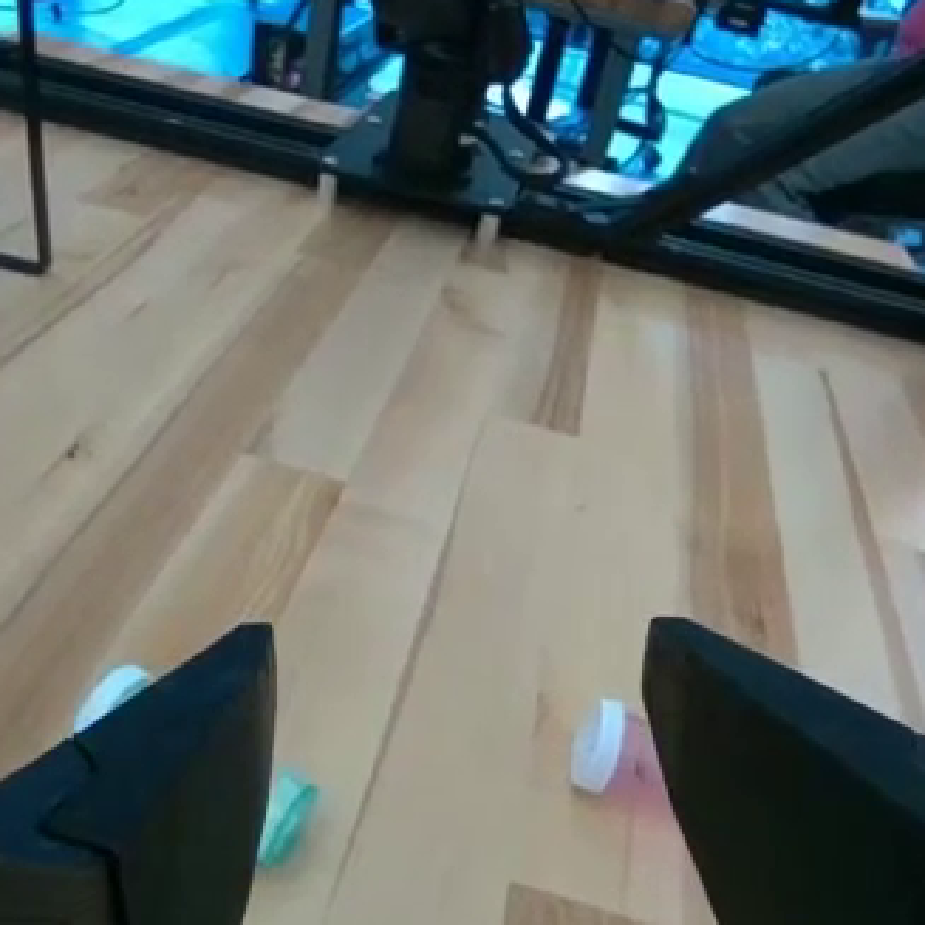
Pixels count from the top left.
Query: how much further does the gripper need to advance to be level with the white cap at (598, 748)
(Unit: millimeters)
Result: 122 millimeters
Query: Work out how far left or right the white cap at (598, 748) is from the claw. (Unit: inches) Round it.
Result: right by 2 inches
